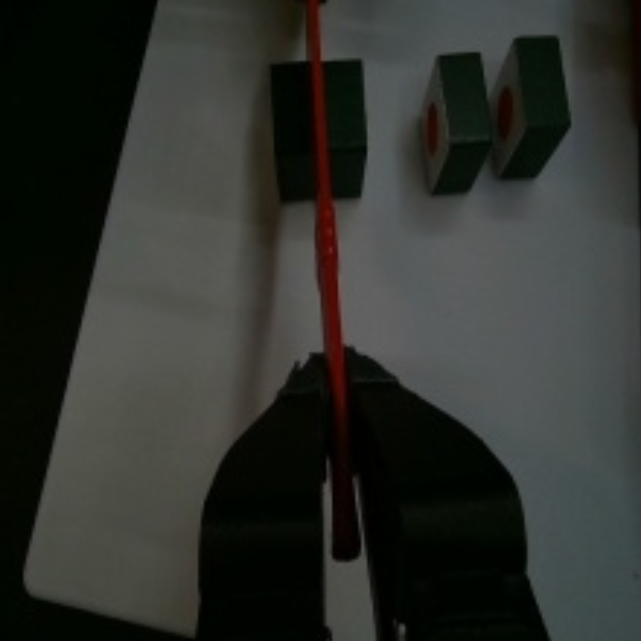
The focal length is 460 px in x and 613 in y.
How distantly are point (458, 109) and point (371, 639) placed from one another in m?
0.178

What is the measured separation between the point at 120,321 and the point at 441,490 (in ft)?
0.637

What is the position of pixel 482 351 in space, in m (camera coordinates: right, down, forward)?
(0.078, 0.011, 0.221)

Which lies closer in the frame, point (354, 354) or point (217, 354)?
point (354, 354)

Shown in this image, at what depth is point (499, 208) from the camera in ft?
0.772

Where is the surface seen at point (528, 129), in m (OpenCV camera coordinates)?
(0.093, -0.063, 0.201)

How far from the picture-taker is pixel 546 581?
20.0cm

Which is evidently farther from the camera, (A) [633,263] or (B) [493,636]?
(A) [633,263]

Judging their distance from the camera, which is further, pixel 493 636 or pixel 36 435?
pixel 36 435

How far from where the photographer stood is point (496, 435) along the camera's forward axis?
0.213 meters

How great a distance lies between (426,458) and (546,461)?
0.515 feet

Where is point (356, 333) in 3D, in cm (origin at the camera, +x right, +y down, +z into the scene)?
(1.8, 0.5, 22.3)

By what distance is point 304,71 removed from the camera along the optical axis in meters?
0.212

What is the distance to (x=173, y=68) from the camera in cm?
25.5

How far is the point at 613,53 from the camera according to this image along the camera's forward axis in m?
0.253

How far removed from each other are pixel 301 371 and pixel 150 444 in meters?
0.125

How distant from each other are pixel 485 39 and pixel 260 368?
187 millimetres

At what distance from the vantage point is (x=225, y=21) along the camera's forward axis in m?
0.260

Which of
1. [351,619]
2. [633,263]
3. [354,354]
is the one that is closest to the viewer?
[354,354]

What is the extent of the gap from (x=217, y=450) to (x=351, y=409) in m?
0.121

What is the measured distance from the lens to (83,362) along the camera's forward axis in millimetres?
222

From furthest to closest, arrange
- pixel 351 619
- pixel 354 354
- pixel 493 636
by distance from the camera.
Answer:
pixel 351 619 → pixel 354 354 → pixel 493 636

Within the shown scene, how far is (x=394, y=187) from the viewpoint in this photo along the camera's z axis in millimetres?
238
